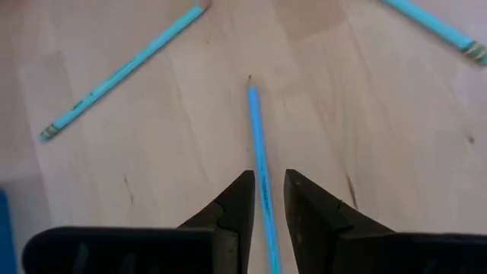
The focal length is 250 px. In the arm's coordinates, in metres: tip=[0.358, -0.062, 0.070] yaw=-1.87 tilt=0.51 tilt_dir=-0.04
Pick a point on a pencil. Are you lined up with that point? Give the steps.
Pencil: at (258, 144)
Going straight down, the gripper lands at: (274, 179)
Gap right in the image ≈ -0.011 m
Gap up in the image ≈ 0.025 m
Image right, in the arm's axes = (cos(yaw), sin(yaw)) = (cos(-1.87), sin(-1.87)) = (-0.295, -0.956)
Image up, in the arm's axes = (-sin(yaw), cos(yaw)) = (0.956, -0.295)
Move = gap right * image right + gap up * image up = -0.011 * (-0.295, -0.956) + 0.025 * (0.956, -0.295) = (0.027, 0.003) m
Target = tip + move = (0.358, -0.062) + (0.027, 0.003) = (0.385, -0.059) m
Length of the move = sqrt(0.027^2 + 0.003^2) = 0.027 m
Lined up (within 0.02 m)? 0.027 >= 0.02, so no
